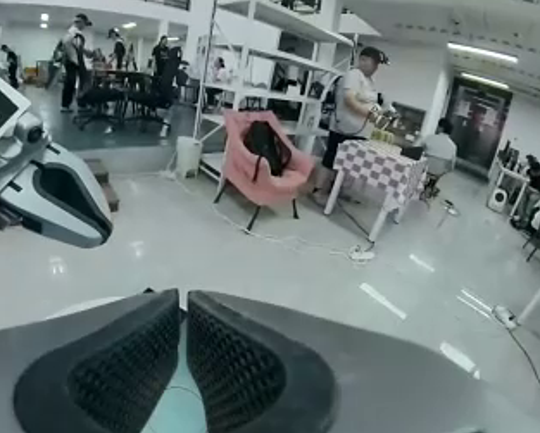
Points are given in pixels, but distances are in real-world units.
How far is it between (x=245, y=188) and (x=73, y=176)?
1923 mm

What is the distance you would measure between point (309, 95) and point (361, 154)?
5.827 ft

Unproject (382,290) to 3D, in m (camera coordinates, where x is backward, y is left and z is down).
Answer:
(-2.052, -0.855, 0.566)

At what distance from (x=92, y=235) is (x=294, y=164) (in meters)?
2.265

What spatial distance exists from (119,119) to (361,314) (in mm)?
3477

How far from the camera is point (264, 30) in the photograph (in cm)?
499.1

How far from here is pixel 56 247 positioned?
1376 millimetres

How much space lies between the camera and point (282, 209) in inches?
108.19

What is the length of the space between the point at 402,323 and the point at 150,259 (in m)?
1.741

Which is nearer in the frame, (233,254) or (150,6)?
(233,254)

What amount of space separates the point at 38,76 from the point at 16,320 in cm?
891.8

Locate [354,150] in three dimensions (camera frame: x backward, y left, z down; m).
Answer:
(-2.479, -0.812, -0.585)

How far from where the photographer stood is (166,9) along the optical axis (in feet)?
19.262

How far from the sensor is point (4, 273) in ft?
3.417

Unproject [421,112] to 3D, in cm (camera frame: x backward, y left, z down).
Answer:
(-633.4, -402.0, -240.3)

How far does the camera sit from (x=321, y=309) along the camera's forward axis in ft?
5.666

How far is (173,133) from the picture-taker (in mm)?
3141

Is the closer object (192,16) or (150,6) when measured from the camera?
(150,6)

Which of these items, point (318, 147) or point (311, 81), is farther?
point (318, 147)

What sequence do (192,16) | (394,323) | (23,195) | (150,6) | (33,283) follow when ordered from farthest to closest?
(192,16) > (150,6) > (394,323) > (33,283) > (23,195)

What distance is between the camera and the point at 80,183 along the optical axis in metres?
0.212

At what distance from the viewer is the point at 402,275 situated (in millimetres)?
2295

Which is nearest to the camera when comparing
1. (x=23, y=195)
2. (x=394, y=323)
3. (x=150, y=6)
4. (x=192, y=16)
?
(x=23, y=195)
